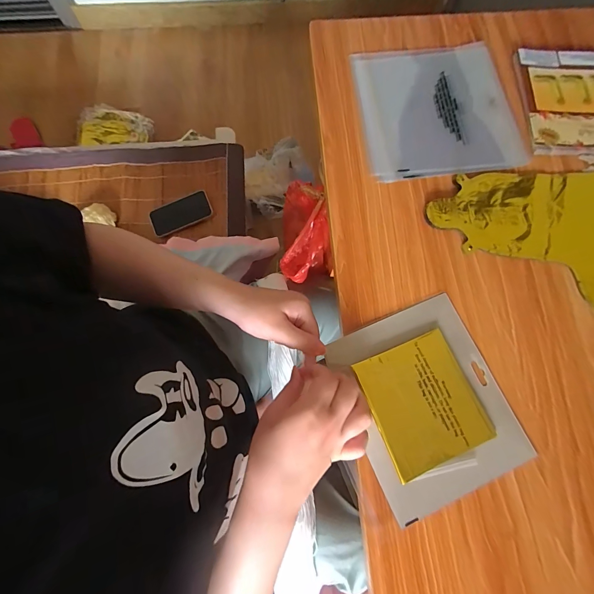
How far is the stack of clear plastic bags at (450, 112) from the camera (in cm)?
41.9
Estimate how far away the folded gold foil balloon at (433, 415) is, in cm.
32.7
